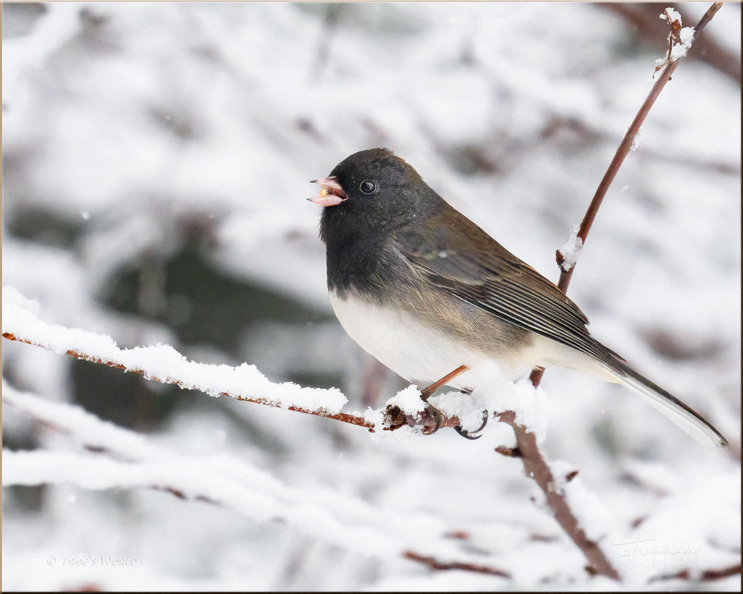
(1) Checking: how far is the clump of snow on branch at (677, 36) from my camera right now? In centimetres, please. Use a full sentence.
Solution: The distance between the lens and the clump of snow on branch at (677, 36) is 24.7 centimetres.
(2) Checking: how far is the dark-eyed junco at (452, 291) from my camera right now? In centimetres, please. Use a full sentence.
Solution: The distance between the lens and the dark-eyed junco at (452, 291) is 30.2 centimetres.
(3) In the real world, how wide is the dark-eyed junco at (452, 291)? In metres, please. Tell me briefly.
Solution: The dark-eyed junco at (452, 291) has a width of 0.052 metres.
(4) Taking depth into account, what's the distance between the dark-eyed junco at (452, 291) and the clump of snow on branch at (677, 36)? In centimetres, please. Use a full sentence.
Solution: From the dark-eyed junco at (452, 291) to the clump of snow on branch at (677, 36) it is 10.3 centimetres.
